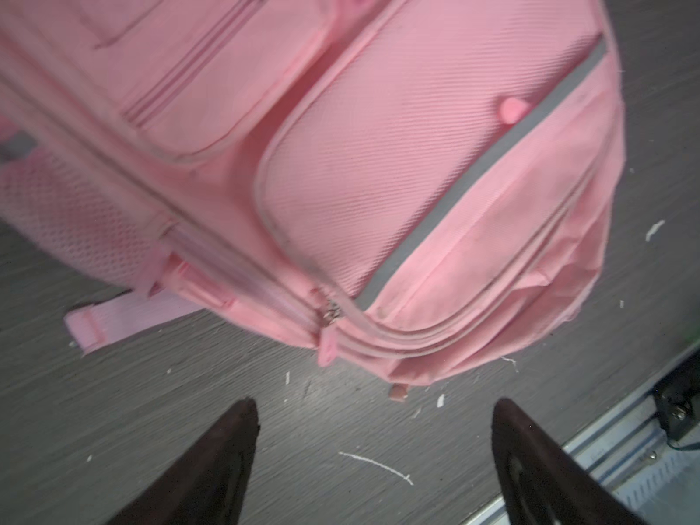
Q: I want to know how far the point at (x=116, y=40) is from the camera.
[A] 12.4 centimeters [B] 20.3 centimeters
A: A
Q: distance camera the point at (x=313, y=453)
[A] 24.4 centimeters [B] 12.8 centimeters
A: A
Q: How far back from the lens is the point at (x=532, y=36)?
[A] 15.8 centimeters [B] 4.8 centimeters [C] 8.8 centimeters [D] 28.6 centimeters
A: A
Q: As seen in the photo, which lies farther from the camera: the point at (x=147, y=175) or the point at (x=475, y=217)?
[A] the point at (x=147, y=175) [B] the point at (x=475, y=217)
A: B
